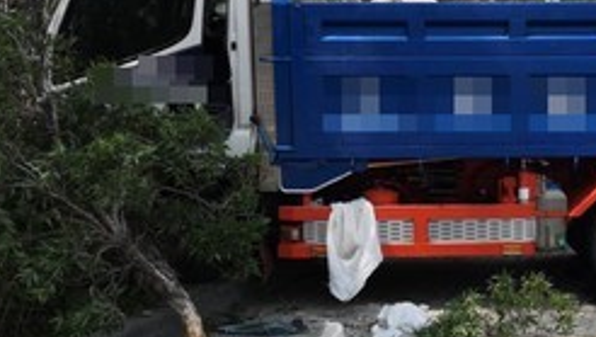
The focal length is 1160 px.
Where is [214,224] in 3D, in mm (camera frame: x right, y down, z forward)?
(-476, 325, 6820)

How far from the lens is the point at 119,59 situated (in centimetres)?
774

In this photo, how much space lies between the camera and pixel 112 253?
6711 mm

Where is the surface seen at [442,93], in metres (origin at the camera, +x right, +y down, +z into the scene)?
(0.95, -0.50, 7.68)

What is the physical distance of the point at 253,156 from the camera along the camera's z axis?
723 centimetres

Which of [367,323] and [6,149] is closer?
[6,149]

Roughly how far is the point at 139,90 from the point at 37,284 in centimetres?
168

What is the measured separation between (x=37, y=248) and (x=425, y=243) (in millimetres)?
2784

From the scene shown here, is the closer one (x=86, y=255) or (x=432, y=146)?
(x=86, y=255)

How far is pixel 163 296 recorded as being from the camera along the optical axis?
6.91 m

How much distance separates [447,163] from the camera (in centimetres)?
822

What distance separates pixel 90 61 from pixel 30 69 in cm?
112

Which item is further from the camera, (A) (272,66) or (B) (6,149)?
(A) (272,66)

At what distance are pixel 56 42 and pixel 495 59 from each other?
8.96 ft

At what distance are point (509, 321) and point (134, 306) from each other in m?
2.32

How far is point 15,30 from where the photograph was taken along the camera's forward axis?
21.3 feet

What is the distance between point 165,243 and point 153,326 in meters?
0.50

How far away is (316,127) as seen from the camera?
7.79 meters

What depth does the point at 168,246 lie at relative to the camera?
7.23 m

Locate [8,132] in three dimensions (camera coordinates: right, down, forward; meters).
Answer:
(-1.50, -0.18, 6.37)

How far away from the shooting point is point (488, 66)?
24.9 ft
